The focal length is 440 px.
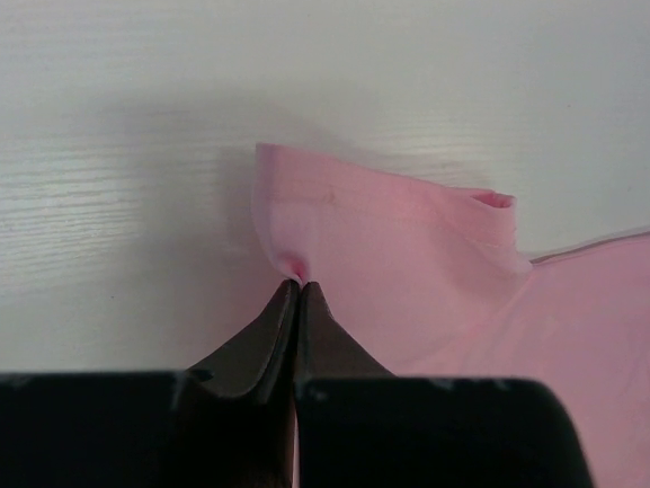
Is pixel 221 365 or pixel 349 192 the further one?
pixel 349 192

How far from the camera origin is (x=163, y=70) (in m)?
0.17

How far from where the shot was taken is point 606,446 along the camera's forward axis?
283 millimetres

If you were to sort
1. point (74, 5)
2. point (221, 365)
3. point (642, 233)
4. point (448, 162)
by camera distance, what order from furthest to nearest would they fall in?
point (642, 233), point (448, 162), point (74, 5), point (221, 365)

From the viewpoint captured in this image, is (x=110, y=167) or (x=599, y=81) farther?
(x=599, y=81)

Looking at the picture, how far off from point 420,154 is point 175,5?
0.12m

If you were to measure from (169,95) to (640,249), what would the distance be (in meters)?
0.28

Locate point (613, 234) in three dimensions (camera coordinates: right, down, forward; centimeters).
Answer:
(17.2, -0.5, 26.4)

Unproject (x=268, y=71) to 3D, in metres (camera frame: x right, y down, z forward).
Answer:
(-0.024, -0.073, 0.187)

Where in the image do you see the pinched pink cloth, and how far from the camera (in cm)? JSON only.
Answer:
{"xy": [344, 245], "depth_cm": 20.2}

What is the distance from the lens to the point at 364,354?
8.6 centimetres

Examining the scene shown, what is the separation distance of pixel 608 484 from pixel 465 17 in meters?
0.30

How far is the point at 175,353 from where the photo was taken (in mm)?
187

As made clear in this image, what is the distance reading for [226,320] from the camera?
19.3 centimetres

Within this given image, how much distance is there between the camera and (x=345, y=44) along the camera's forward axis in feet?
0.65

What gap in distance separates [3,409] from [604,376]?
321mm

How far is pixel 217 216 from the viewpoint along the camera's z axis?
0.612ft

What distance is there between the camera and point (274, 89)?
189 mm
